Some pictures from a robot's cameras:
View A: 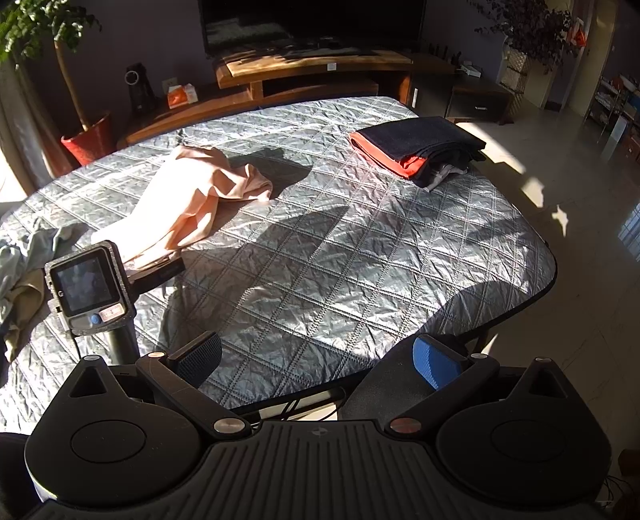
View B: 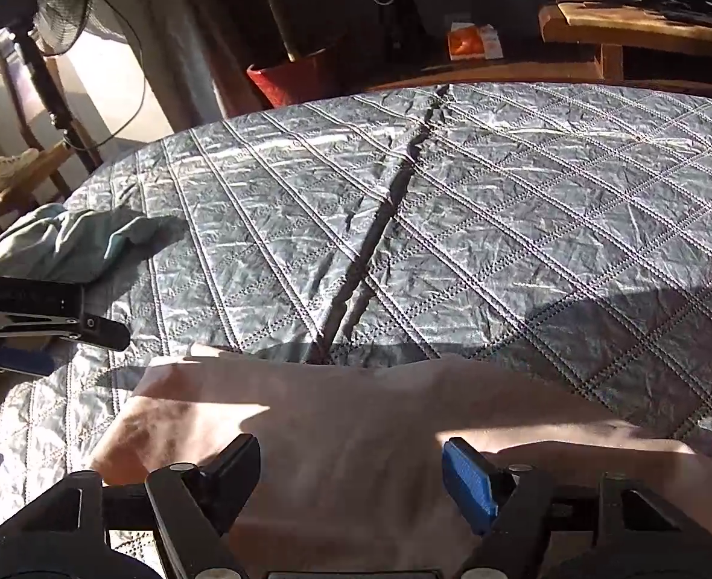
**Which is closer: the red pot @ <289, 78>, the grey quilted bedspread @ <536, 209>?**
grey quilted bedspread

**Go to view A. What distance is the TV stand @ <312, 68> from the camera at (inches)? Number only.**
40.0

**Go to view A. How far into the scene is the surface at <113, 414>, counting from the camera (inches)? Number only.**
2.0

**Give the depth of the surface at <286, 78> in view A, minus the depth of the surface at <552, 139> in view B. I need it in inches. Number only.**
28.6

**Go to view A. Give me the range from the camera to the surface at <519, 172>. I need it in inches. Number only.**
51.2

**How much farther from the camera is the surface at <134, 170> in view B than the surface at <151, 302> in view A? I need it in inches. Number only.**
9.7

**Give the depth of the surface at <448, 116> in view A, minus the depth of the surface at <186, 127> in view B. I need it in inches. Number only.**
8.8

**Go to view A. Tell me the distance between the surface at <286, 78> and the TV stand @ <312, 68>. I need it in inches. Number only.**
5.5

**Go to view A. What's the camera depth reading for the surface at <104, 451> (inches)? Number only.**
1.5

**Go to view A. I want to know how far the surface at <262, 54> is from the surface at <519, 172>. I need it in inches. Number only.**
56.3

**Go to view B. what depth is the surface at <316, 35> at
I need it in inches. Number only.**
40.7

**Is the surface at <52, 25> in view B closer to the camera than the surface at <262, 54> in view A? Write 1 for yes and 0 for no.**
1

